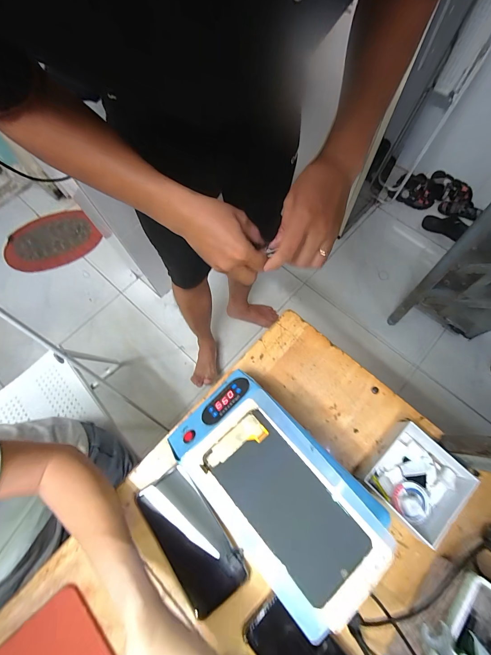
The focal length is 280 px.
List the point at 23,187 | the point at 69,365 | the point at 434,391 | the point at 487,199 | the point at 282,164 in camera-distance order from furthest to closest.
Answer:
the point at 23,187
the point at 487,199
the point at 434,391
the point at 69,365
the point at 282,164

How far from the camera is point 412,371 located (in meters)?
1.11

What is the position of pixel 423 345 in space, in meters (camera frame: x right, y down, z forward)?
(0.743, 0.080, 1.122)

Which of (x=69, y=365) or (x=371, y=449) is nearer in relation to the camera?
(x=371, y=449)

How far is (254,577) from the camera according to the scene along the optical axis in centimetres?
33.2

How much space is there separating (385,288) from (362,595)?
1.25 m

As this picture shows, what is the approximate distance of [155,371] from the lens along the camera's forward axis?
114.6 centimetres

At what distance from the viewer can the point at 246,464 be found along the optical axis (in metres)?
0.27

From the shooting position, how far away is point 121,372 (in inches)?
44.48

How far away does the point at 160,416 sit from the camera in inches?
42.03

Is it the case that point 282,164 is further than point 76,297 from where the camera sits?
No

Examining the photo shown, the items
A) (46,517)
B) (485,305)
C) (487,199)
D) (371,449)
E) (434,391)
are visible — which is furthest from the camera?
(487,199)

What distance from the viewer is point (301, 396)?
41.7 cm

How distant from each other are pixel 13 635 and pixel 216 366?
79.9 cm

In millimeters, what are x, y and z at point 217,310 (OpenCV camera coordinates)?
(-119, -67, 1203)

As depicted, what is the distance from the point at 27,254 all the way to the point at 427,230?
186.0 centimetres

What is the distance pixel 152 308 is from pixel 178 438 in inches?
38.39

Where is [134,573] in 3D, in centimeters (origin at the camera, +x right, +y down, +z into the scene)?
(-10.9, 24.6, 27.2)

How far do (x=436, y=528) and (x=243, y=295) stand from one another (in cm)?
87.5

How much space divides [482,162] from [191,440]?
1.59 m

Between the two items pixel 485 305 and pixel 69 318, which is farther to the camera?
pixel 69 318

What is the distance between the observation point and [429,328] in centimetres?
113.9

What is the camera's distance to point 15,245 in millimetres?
1318
